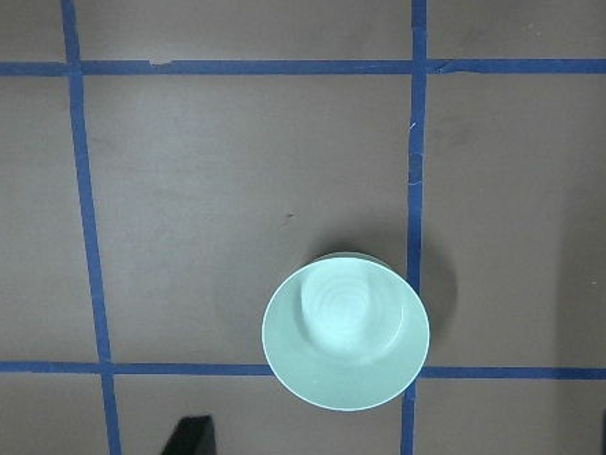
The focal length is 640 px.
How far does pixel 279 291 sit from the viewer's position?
0.452 metres

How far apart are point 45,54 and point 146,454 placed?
1.082 feet

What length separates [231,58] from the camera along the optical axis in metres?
0.447

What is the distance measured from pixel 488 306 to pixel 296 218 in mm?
162

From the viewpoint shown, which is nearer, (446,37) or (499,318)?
(446,37)

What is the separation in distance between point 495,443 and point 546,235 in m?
0.181

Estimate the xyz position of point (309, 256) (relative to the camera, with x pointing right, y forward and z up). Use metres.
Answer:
(0.005, 0.486, -0.022)

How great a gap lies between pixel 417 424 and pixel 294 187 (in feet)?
0.721

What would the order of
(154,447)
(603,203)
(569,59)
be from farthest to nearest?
1. (154,447)
2. (603,203)
3. (569,59)

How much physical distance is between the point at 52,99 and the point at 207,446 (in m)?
0.388

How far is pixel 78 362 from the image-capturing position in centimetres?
53.5

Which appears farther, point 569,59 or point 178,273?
point 178,273

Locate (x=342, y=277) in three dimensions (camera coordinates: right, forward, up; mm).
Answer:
(30, 486, -38)

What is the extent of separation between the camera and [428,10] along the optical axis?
42.3 cm

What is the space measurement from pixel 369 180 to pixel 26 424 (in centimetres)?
35.3

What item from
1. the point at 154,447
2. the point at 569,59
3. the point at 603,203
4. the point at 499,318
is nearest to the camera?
the point at 569,59

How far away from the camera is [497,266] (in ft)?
1.550

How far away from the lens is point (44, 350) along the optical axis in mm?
534

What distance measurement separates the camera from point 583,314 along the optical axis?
47.7cm

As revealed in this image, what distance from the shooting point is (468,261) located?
1.554 ft

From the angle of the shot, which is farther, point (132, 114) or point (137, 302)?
point (137, 302)

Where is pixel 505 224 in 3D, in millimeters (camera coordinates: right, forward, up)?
(149, 462, 2)

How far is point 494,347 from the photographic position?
1.616 feet
